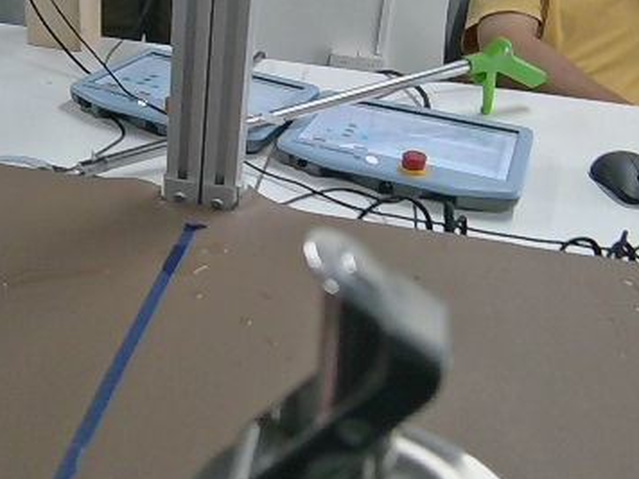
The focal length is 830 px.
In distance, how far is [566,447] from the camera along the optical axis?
20.30 inches

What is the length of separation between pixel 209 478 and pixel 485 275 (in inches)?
18.27

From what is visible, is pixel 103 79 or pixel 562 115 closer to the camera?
pixel 103 79

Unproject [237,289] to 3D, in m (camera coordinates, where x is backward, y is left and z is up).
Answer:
(-0.611, 0.060, -0.037)

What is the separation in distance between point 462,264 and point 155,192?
0.265 metres

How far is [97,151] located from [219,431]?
0.601 metres

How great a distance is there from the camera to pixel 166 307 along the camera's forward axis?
58.4 cm

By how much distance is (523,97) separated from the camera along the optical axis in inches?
52.07

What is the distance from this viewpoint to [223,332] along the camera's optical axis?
1.858 feet

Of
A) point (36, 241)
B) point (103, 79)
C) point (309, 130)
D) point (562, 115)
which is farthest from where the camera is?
point (562, 115)

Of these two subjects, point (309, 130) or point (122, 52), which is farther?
point (122, 52)

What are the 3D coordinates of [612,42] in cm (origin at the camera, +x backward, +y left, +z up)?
(-146.9, -51.2, 34.6)

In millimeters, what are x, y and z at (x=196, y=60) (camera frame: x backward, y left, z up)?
(-633, 95, 140)

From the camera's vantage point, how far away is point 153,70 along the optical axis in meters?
1.194

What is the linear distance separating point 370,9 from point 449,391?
7.066 feet

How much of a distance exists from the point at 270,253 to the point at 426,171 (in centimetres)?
37.8

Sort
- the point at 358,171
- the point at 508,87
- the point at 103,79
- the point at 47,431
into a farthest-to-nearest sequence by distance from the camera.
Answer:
the point at 508,87
the point at 103,79
the point at 358,171
the point at 47,431

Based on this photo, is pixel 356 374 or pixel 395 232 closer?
pixel 356 374

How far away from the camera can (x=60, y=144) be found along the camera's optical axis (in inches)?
40.01

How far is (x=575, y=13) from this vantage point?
1.465 meters

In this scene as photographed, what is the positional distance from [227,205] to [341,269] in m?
0.518

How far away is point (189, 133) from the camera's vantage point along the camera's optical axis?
0.665 meters

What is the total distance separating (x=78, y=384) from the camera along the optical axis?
506 millimetres
